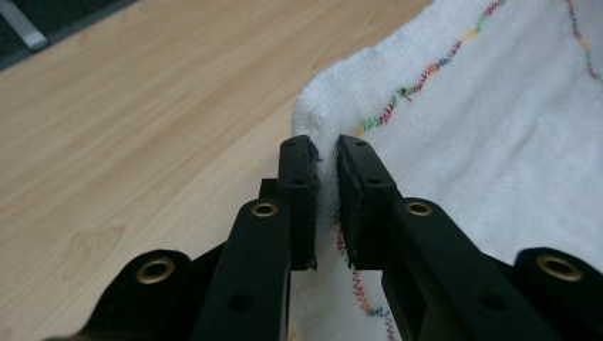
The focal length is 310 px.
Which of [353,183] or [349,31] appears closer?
[353,183]

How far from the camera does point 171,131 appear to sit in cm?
21.2

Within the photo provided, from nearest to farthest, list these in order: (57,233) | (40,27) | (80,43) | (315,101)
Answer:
(315,101)
(57,233)
(80,43)
(40,27)

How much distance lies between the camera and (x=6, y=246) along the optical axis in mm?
172

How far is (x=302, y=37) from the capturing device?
0.862 ft

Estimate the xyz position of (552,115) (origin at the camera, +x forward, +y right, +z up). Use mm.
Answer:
(194, 159, 35)

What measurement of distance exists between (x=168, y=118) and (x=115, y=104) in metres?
0.044

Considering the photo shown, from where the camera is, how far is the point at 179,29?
10.55 inches

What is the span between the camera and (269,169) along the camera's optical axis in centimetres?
19.7

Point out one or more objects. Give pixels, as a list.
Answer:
- towel [454, 142]

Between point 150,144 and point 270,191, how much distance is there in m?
0.150

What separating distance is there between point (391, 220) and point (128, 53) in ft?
0.869

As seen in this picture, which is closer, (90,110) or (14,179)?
(14,179)

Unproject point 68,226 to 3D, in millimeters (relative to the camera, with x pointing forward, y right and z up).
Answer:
(178, -135, -32)

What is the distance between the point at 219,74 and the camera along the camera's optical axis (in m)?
0.240

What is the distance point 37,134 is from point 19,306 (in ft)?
0.378

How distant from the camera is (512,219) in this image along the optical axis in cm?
16.8

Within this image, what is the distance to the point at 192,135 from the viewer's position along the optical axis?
8.30 inches
